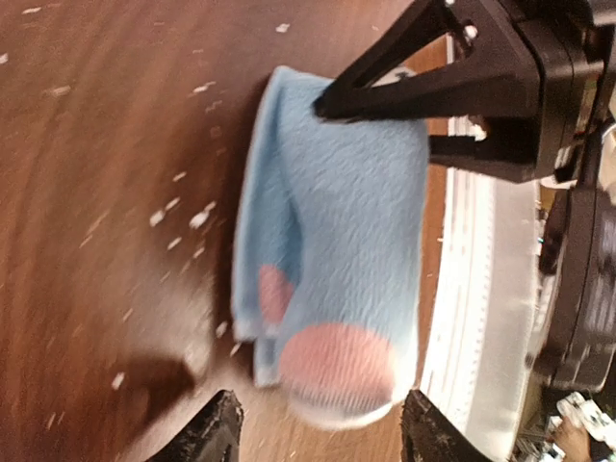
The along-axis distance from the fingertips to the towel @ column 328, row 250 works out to 0.031 m.
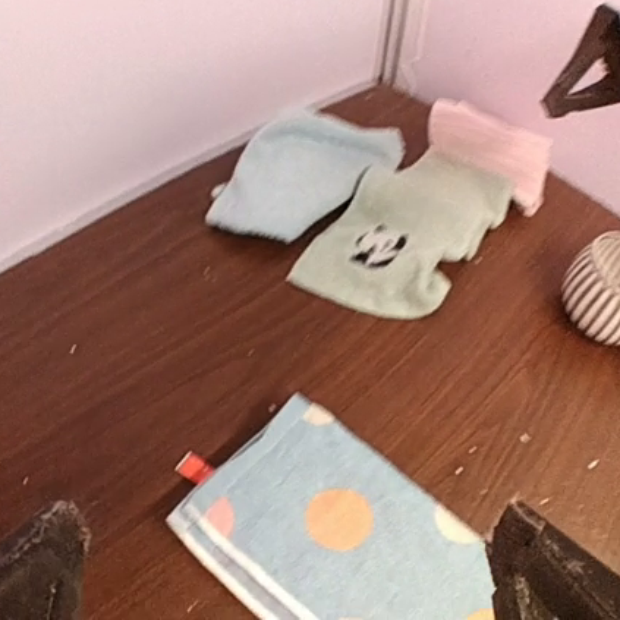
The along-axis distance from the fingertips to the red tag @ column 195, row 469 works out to 0.187 m.
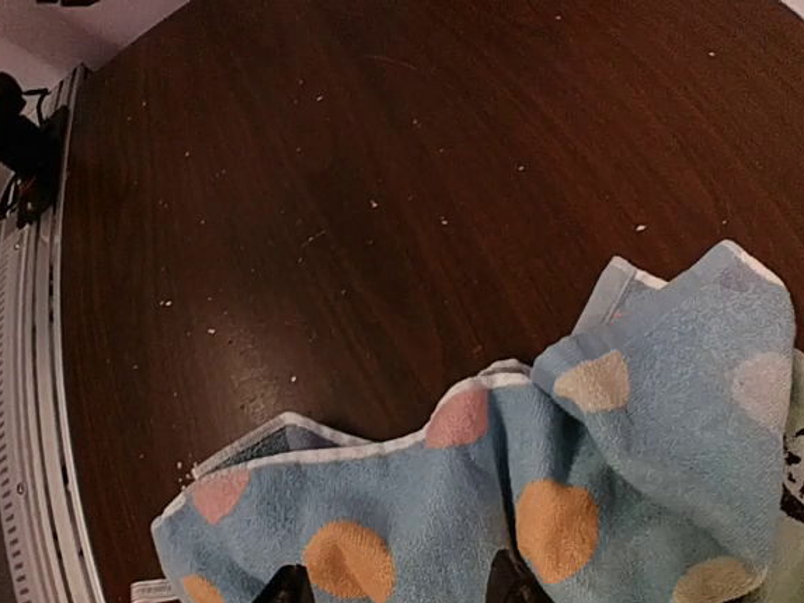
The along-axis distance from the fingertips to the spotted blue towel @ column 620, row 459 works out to 0.067 m.
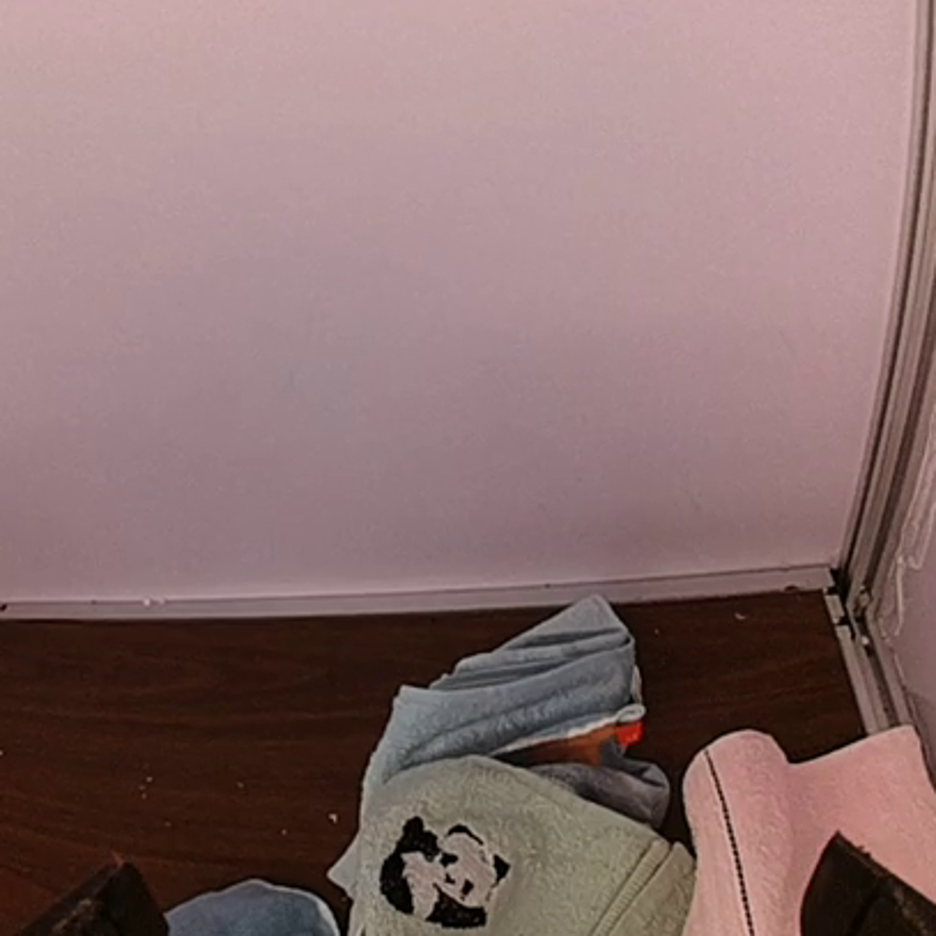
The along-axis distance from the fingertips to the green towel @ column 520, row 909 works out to 0.169 m.
